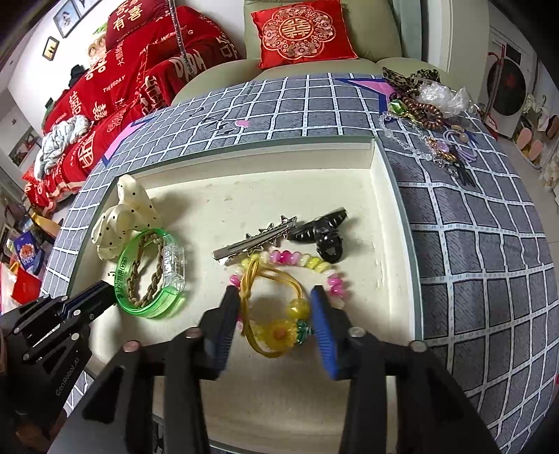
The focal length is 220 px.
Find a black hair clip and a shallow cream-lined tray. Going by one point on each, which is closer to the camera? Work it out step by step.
Black hair clip: pixel (321, 231), depth ≈ 13.3 cm
Shallow cream-lined tray: pixel (282, 404), depth ≈ 10.1 cm
Depths: 10.1 < 13.3
Closer: shallow cream-lined tray
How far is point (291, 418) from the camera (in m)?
0.095
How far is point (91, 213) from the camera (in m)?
0.251
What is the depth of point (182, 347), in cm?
6.7
